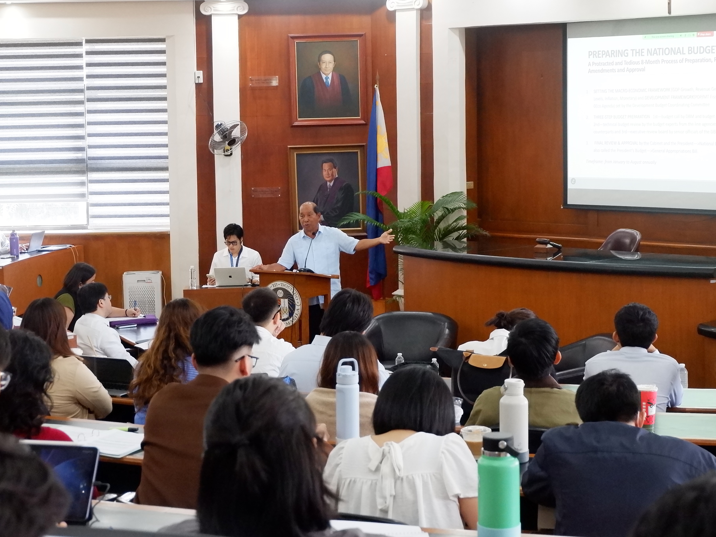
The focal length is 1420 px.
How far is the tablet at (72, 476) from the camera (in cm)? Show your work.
Edges: (70, 441), (70, 523)
Real size ≈ 20.0 cm
Size in pixels = 523 − 441 = 82 px
Distance from the camera = focal length × real size / size in pixels = 1420 × 20.0 / 82 = 346.3 cm
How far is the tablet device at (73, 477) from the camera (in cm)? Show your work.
Edges: (67, 442), (68, 523)
Real size ≈ 19.8 cm
Size in pixels = √((68 − 67)² + (523 − 442)²) = 81 px
Distance from the camera = focal length × real size / size in pixels = 1420 × 19.8 / 81 = 347.1 cm
